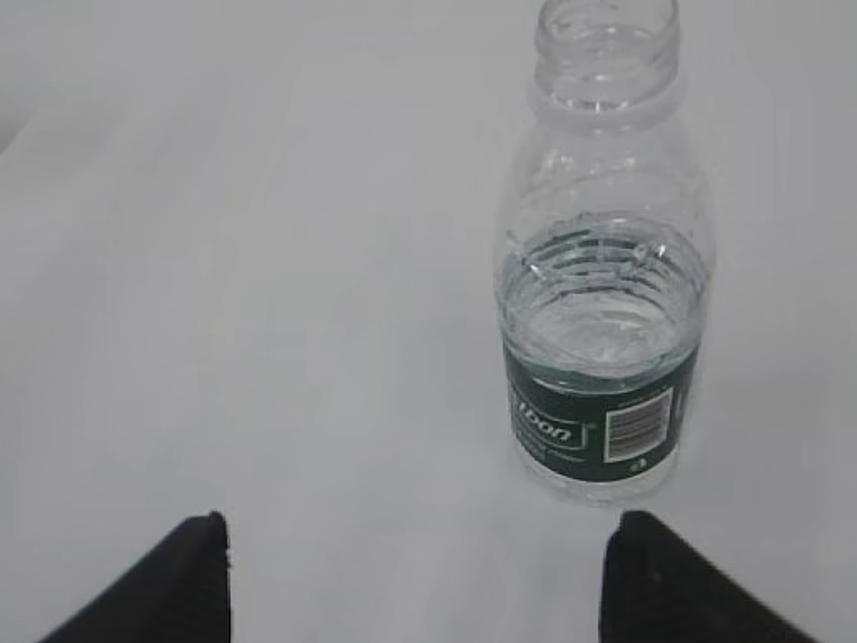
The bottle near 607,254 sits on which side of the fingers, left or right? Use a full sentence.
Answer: Measured against the claw, the bottle near 607,254 lies right.
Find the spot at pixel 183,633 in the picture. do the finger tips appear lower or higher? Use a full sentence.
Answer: The finger tips are higher in the picture.
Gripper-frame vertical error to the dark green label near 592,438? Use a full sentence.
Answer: The gripper's vertical error to the dark green label near 592,438, expressed in its own frame, is 0.047 metres down.
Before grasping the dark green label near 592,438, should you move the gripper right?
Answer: yes
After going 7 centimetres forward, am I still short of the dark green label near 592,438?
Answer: yes
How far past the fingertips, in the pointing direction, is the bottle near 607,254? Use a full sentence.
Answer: Along where the gripper points, the separation between its tips and the bottle near 607,254 is 0.098 metres.
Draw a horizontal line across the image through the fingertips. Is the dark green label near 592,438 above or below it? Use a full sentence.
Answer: The dark green label near 592,438 appears above the fingertips in the image.
